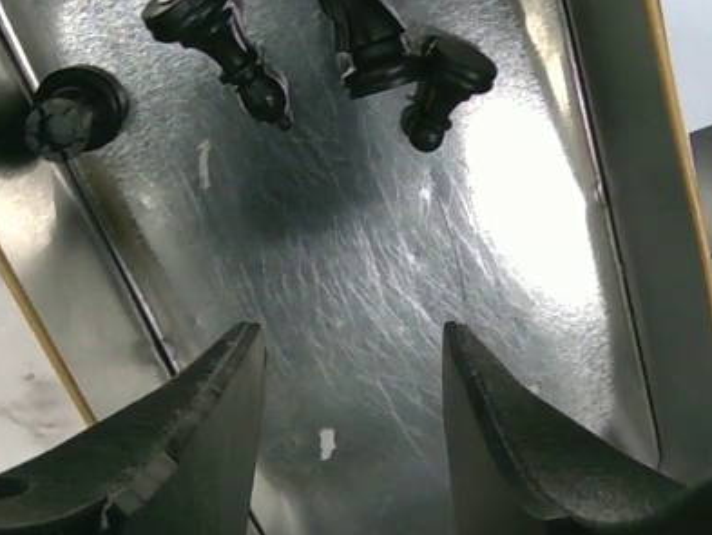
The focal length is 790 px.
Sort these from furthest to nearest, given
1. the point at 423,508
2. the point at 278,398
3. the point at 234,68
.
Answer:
1. the point at 423,508
2. the point at 278,398
3. the point at 234,68

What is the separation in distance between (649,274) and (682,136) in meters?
0.060

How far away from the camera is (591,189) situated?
186 mm

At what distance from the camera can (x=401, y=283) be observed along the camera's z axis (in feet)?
0.634

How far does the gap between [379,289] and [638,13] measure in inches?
3.58

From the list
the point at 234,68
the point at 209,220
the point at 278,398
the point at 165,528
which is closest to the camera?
the point at 165,528

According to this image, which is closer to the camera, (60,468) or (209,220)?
(60,468)

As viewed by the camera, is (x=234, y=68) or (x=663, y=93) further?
(x=234, y=68)

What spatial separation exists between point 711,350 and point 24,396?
0.534 ft

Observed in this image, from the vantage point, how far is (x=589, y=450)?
0.086m

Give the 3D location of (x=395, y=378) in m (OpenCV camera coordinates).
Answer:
(0.011, 0.028, 0.205)

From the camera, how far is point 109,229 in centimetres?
18.0

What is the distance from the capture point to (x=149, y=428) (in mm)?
95

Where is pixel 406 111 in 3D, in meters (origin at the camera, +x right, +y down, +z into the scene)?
(0.012, -0.035, 0.175)

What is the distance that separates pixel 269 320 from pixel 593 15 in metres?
0.102

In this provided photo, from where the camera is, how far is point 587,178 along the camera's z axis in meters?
0.184

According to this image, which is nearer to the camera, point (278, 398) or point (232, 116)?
point (232, 116)

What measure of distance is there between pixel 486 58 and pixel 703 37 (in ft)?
0.149

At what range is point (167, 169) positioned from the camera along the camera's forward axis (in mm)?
176

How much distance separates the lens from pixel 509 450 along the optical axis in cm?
8.5

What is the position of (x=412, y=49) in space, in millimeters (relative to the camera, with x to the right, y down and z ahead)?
(12, -47, 167)

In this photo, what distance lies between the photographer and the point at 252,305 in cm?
19.2

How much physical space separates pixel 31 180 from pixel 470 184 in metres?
0.094
